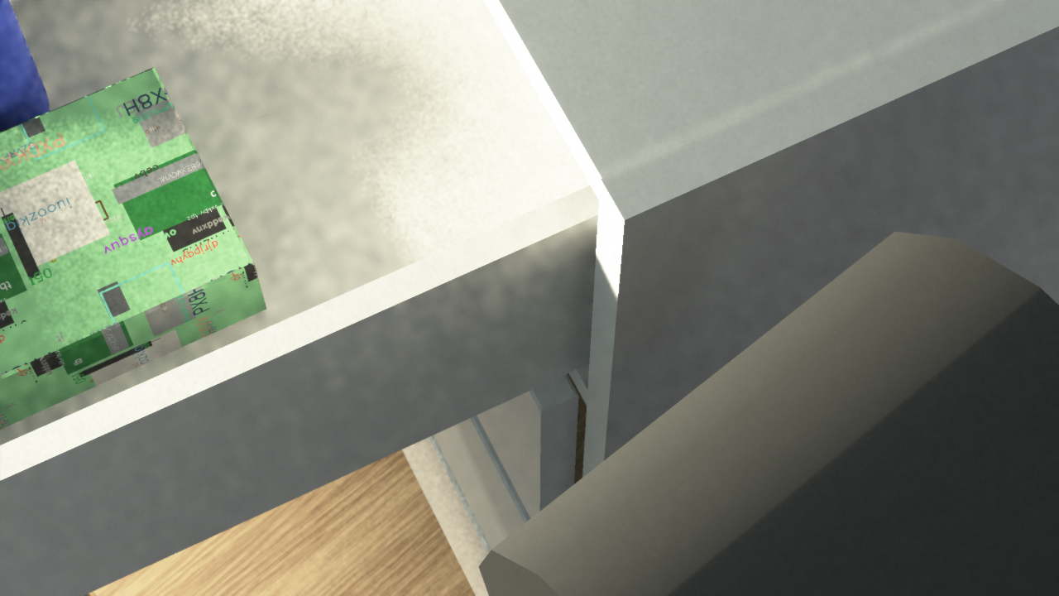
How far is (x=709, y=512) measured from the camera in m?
0.389

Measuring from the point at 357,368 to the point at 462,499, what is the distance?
336 mm

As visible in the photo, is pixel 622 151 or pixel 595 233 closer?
pixel 622 151

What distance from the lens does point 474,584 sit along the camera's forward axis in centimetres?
92.6

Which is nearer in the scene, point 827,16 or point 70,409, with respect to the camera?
point 827,16

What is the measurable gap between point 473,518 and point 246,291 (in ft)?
0.941

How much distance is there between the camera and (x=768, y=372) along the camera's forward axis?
1.356 feet

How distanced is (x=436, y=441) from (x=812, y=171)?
0.388 meters

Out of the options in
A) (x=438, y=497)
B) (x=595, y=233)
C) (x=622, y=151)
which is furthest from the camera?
(x=438, y=497)

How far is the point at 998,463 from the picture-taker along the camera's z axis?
38.9cm

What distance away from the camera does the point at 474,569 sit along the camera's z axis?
2.962ft

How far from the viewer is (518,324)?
0.540m

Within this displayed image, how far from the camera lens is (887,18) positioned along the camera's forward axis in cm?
48.9

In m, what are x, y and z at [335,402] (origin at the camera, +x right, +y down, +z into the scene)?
(-0.048, 0.026, 0.527)

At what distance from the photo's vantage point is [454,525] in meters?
0.902

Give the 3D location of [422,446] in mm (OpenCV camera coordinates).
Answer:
(-45, 63, 892)

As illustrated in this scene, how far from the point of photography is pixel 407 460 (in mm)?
984

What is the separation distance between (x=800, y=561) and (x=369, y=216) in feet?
0.824

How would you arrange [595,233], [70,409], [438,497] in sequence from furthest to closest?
[438,497]
[70,409]
[595,233]

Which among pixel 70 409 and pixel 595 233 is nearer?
pixel 595 233

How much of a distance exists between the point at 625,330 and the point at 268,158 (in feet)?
0.464

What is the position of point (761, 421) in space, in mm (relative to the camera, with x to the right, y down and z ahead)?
(44, 23, 401)

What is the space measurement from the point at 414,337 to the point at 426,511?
0.466m
